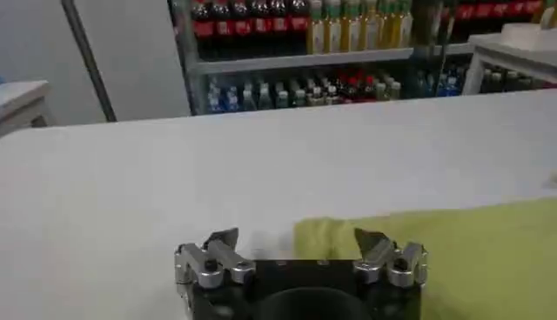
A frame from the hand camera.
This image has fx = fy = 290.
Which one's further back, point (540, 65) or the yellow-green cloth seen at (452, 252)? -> point (540, 65)
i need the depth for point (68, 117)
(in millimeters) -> about 1703 millimeters
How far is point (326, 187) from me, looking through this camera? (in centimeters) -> about 31 centimeters
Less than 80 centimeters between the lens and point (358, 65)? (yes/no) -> no
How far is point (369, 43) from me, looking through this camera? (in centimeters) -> about 114 centimeters
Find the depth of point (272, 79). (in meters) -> about 1.34 meters
